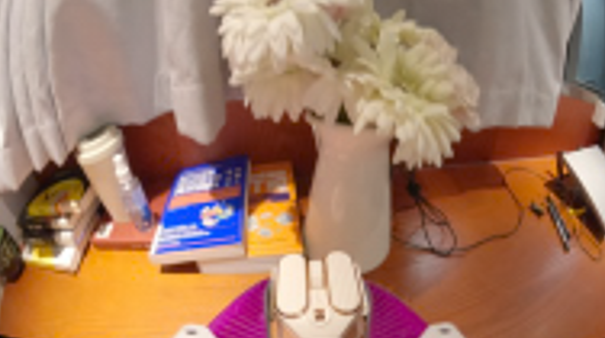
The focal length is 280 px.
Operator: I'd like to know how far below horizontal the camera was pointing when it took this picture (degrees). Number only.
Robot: 34
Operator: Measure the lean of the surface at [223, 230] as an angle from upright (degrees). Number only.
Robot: 86
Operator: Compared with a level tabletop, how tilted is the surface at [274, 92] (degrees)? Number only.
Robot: 86
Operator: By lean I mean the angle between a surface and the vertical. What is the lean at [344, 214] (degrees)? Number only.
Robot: 11
